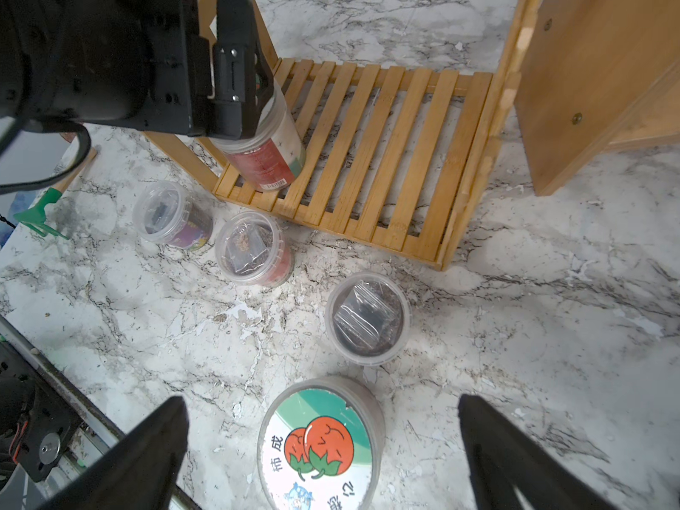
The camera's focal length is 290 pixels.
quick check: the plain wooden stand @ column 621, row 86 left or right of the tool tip right
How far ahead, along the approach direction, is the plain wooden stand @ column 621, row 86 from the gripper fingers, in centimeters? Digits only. 14.7
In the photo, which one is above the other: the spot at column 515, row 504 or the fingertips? the fingertips
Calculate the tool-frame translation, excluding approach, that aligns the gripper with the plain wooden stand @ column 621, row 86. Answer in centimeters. 19.4 to the right / 9.6 up
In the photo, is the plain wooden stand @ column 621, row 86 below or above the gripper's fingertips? above
